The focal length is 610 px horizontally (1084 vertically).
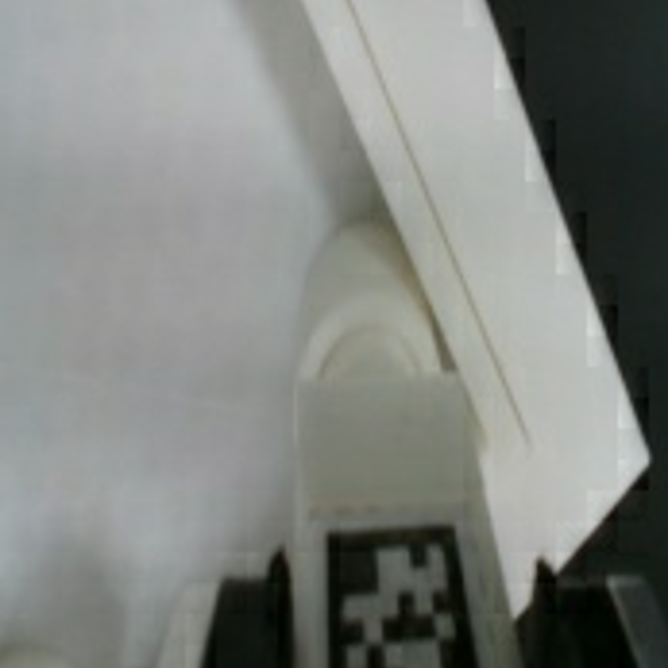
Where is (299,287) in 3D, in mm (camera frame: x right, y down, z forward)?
(-9, -7, 155)

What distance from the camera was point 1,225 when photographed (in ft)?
0.498

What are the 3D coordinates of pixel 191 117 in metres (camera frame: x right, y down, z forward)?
(-0.033, -0.029, 0.145)

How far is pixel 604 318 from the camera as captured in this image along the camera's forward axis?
0.159 meters

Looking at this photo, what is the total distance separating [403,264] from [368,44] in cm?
3.3

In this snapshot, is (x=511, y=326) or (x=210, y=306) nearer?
(x=511, y=326)

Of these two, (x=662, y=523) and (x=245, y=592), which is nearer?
(x=245, y=592)

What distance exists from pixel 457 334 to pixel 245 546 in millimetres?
74

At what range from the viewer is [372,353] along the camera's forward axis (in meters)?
0.130

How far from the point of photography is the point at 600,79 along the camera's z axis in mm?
144

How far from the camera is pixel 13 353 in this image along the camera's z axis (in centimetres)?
15.9

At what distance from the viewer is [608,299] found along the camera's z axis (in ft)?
0.516

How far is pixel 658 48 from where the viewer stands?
143 millimetres

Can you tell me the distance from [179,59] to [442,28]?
6.2 centimetres

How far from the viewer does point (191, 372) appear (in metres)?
0.160

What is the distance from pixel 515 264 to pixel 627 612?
62mm

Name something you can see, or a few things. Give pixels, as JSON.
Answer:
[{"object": "black-and-white tag", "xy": [403, 615]}, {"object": "white leg", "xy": [395, 453]}]

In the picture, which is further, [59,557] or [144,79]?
[59,557]
